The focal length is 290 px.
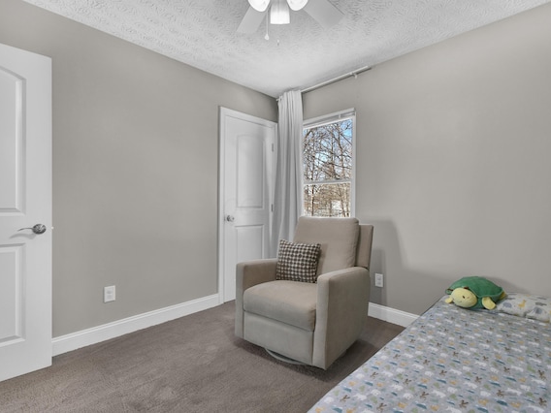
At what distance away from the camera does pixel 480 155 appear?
2.13 meters

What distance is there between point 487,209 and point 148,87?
2904 millimetres

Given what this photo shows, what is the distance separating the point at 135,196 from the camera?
2.51 meters

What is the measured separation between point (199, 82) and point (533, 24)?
2.69 metres

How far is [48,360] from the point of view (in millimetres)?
1941

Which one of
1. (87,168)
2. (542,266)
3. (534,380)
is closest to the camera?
(534,380)

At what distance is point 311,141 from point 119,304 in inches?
98.8

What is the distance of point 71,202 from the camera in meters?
2.17

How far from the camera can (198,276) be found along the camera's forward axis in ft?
9.63

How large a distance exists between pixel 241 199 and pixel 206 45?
154 cm

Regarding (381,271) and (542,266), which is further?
(381,271)

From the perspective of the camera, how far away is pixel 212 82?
9.92ft

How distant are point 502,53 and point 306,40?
1.45 m

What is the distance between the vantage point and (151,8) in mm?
2026

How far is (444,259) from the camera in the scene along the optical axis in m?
2.30

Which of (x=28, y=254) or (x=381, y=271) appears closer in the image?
(x=28, y=254)

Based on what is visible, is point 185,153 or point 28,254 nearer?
point 28,254

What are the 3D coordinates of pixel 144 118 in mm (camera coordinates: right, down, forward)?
(-1129, -757, 2543)

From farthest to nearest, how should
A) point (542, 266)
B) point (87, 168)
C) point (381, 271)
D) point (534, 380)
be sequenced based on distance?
point (381, 271)
point (87, 168)
point (542, 266)
point (534, 380)

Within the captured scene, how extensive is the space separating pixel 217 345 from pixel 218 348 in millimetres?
48

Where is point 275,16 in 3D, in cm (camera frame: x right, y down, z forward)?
(1, -112, 172)

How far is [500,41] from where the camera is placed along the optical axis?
6.73 feet

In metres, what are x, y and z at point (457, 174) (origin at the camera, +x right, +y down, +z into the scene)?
(1.43, -0.25, 2.24)
